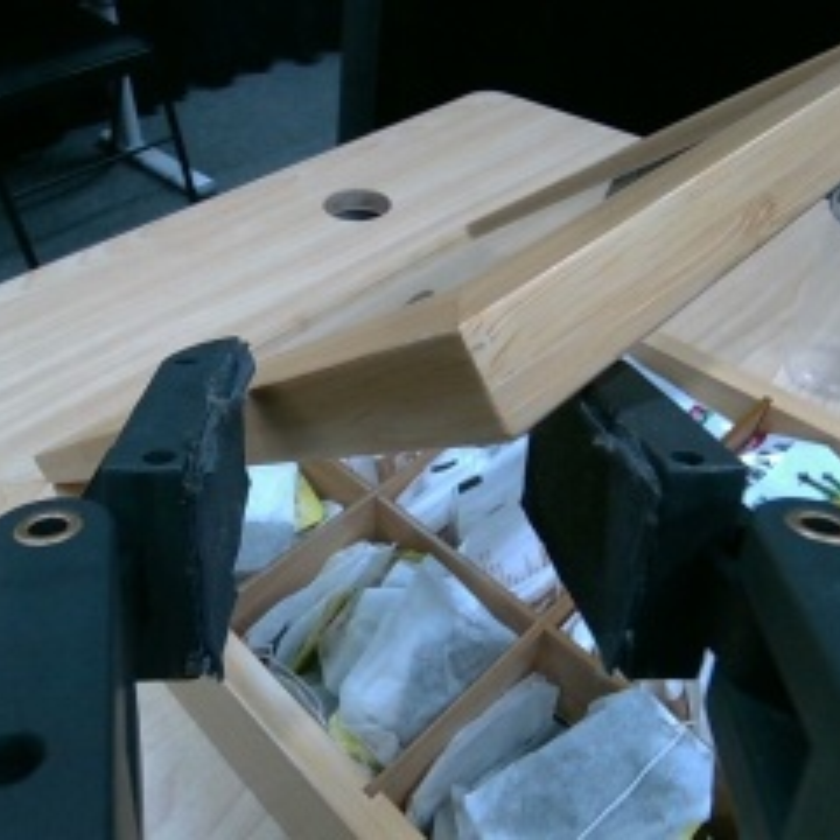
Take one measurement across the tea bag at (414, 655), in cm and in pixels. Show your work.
Actual size ≈ 5.4 cm
Opposite edges: (344, 726), (475, 595)
Size in the image = √((475 − 344)² + (726 − 595)²) = 185 px
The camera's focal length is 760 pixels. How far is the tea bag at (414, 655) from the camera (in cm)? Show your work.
Distance = focal length × actual size ÷ size in the image = 760 × 5.4 ÷ 185 = 22.2 cm
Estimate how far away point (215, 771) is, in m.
0.26
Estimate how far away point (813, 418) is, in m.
0.28
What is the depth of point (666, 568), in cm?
7.8
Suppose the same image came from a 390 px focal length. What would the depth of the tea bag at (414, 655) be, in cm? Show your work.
Distance = focal length × actual size ÷ size in the image = 390 × 5.4 ÷ 185 = 11.4 cm
